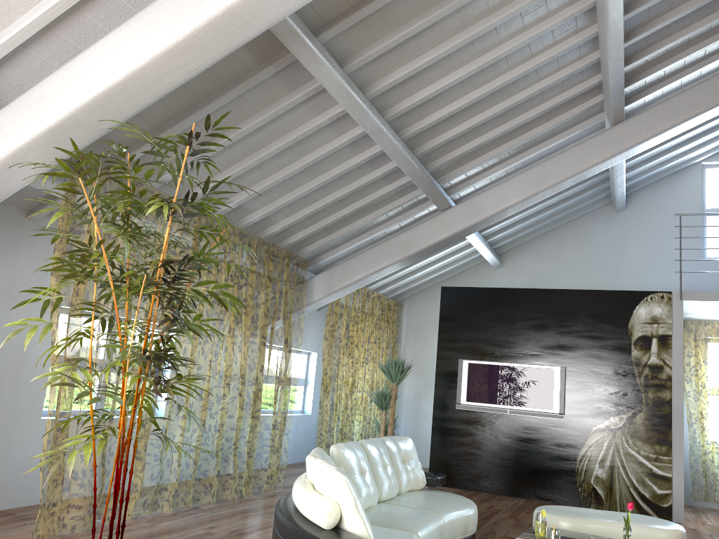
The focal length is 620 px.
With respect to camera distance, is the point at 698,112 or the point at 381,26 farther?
the point at 698,112

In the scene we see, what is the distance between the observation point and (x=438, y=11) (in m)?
4.33

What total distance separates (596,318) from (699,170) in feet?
10.7

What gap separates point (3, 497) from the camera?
4.76 metres

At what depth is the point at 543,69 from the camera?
5.57 meters

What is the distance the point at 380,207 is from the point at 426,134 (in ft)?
4.37

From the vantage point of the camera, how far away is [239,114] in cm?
471

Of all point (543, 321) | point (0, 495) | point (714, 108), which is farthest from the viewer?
point (543, 321)

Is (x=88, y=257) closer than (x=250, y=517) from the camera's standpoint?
Yes

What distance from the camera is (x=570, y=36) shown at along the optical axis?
5.24m

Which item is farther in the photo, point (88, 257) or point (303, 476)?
point (303, 476)

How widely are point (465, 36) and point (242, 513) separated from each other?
170 inches

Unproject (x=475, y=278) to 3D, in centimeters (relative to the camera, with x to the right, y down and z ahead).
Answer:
(187, 14, 1009)

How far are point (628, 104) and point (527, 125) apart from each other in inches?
46.9

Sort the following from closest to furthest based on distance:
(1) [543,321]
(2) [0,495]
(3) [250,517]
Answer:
1. (2) [0,495]
2. (3) [250,517]
3. (1) [543,321]

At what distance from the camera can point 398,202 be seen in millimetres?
6997

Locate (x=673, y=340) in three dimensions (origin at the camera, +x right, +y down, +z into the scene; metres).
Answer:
(3.68, 0.83, 7.29)

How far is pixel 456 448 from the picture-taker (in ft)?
26.3

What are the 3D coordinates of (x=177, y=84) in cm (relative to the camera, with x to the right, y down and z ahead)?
(-99, -100, 338)

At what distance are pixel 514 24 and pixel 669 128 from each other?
8.04 ft

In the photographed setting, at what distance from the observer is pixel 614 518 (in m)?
4.72

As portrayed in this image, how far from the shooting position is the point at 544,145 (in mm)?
6919

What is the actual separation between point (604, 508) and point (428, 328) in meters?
3.89
